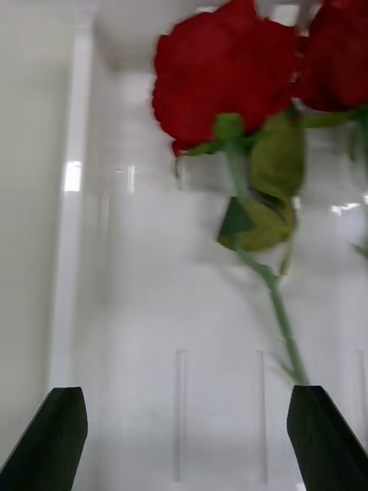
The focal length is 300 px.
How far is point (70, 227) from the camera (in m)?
0.179
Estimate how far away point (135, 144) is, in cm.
21.1
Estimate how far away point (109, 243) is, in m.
0.201
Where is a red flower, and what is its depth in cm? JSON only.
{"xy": [231, 57], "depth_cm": 14.8}
